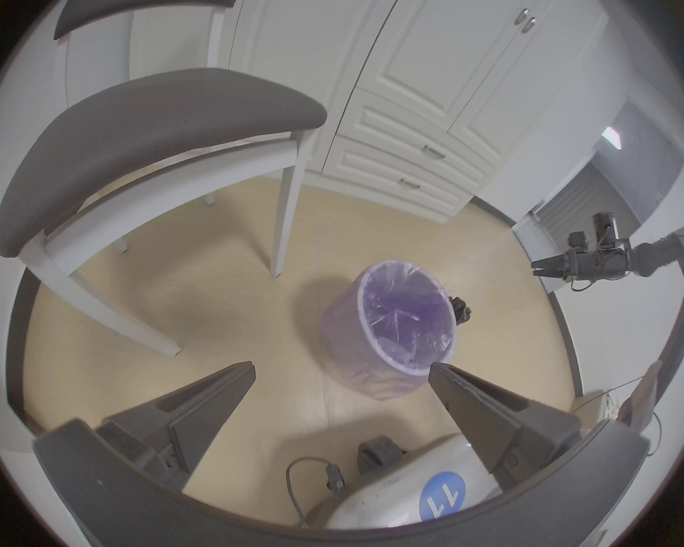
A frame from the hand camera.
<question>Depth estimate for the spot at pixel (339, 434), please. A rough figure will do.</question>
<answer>39 cm.</answer>
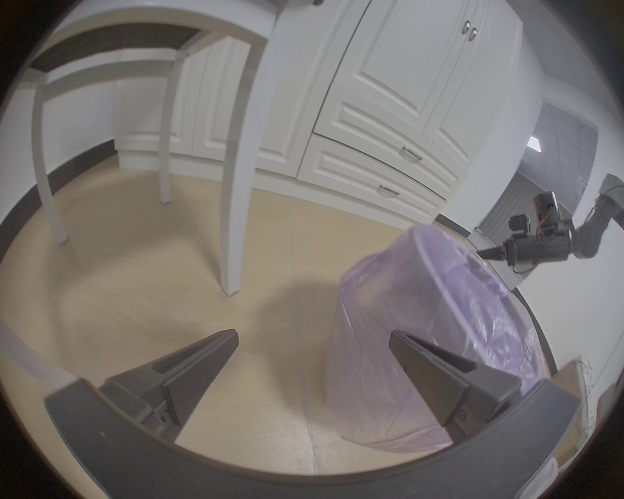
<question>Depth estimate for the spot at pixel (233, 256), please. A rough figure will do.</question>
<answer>22 cm.</answer>
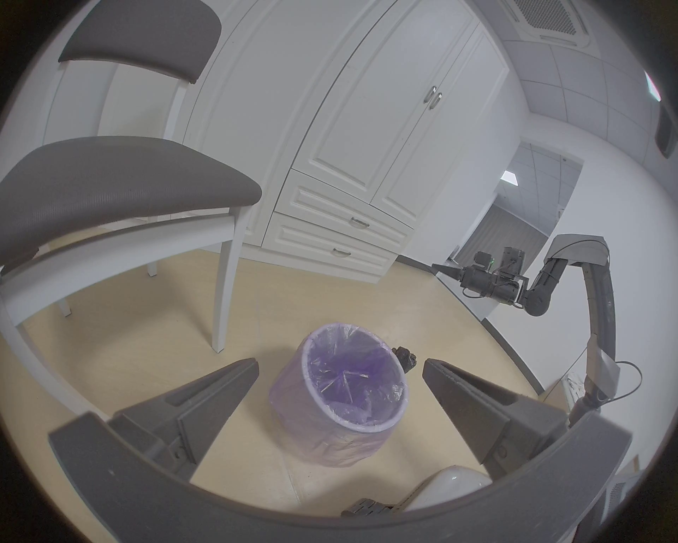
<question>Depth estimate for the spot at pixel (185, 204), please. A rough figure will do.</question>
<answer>14 cm.</answer>
